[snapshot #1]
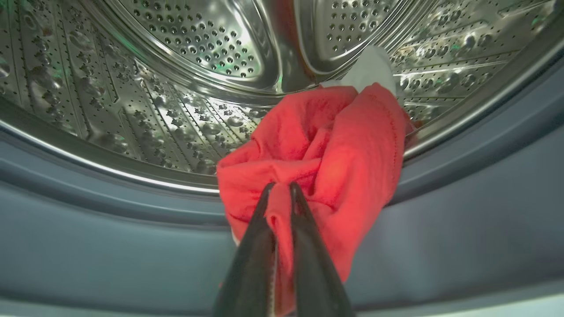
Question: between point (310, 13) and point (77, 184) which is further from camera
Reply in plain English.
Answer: Point (310, 13).

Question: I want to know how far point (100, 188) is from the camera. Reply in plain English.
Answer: About 14.8 cm from the camera.

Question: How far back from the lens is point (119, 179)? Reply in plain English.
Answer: Roughly 16.7 cm from the viewpoint.

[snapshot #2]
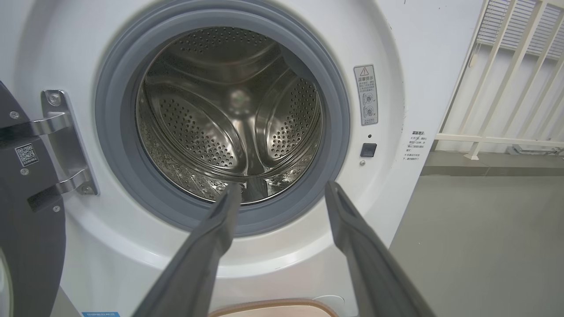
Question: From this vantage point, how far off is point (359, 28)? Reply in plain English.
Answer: Depth: 25.2 cm.

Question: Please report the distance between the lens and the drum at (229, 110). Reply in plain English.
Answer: It's 62.0 cm away.

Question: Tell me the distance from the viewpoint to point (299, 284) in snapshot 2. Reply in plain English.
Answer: The camera is 42.8 cm from point (299, 284) in snapshot 2.

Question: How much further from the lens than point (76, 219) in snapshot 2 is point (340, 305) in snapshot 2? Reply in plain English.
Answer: By about 20.2 cm.

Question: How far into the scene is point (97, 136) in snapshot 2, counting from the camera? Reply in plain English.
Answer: It's 26.4 cm away.

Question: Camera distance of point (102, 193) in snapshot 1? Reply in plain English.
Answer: Around 14.8 cm.

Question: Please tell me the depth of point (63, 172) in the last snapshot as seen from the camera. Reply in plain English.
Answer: 25.0 cm, roughly.

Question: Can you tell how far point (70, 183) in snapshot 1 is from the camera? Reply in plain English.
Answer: Looks like 14.9 cm.

